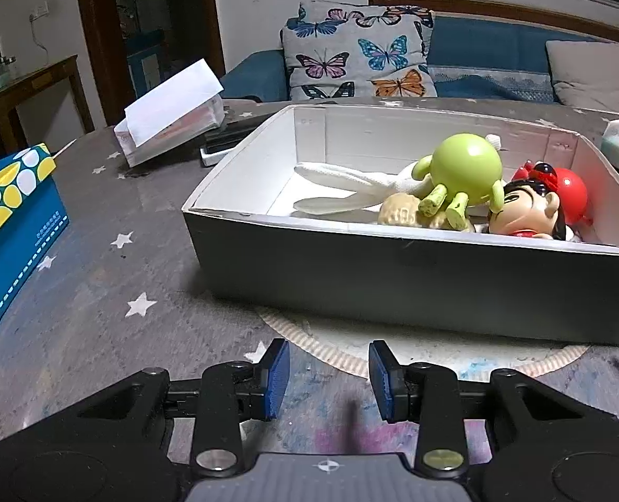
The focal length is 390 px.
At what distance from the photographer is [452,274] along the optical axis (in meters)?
0.186

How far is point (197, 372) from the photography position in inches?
8.33

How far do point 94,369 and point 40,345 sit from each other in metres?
0.064

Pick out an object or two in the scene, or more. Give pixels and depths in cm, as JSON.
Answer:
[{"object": "red round toy", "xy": [570, 191], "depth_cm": 24.2}, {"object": "butterfly cushion", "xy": [359, 50], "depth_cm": 144.6}, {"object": "green round toy", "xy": [466, 168], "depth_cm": 22.2}, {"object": "grey box", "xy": [406, 285], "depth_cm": 19.9}]

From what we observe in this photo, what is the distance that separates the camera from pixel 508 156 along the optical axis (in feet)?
1.014

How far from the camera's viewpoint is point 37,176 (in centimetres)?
30.4

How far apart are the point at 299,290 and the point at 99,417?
15.8cm

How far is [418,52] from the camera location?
1.455 metres

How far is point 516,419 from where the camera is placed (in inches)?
2.61

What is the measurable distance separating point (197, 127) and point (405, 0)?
1.995 metres

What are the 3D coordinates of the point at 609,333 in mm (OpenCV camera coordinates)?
(180, 49, 178)

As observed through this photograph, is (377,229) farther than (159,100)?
No

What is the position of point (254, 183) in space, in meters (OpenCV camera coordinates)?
(-0.043, -0.053, 0.300)

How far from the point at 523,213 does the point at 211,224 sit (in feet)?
0.609

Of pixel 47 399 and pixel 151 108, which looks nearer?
pixel 47 399

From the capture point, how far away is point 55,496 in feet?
0.145

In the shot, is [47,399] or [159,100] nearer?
[47,399]

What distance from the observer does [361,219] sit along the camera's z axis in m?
0.296
